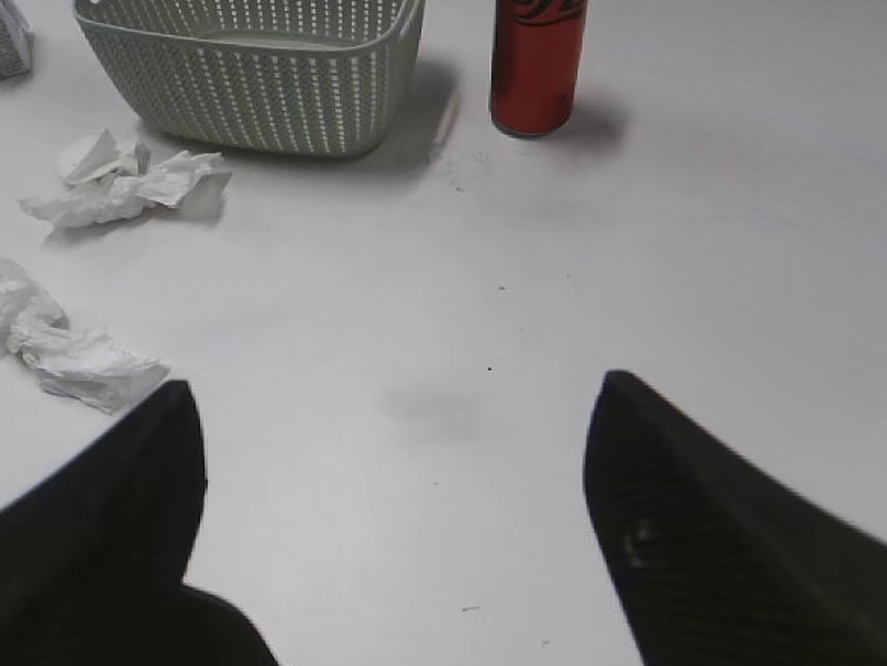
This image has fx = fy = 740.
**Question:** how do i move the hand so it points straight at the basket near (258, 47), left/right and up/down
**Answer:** left 67mm, up 23mm

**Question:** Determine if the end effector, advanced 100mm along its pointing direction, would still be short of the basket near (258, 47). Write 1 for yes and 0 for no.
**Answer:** 1

